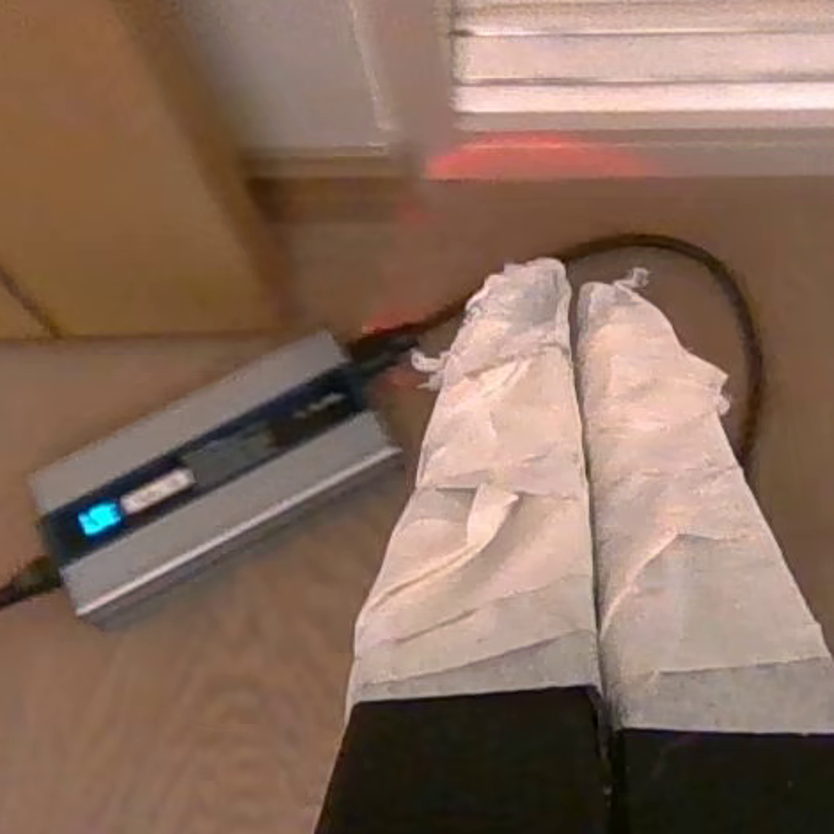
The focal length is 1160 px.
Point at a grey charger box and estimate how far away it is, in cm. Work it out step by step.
Pixel: (174, 494)
Opposite edges: (53, 556), (364, 393)
Size in the image = sqrt((364 - 53)**2 + (556 - 393)**2) = 351 px
True size ~ 21.2 cm
Depth = focal length * true size / size in the image = 1160 * 21.2 / 351 = 70.1 cm
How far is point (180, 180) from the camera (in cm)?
62.0
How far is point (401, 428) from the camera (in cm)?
77.1
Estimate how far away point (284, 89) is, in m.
0.744
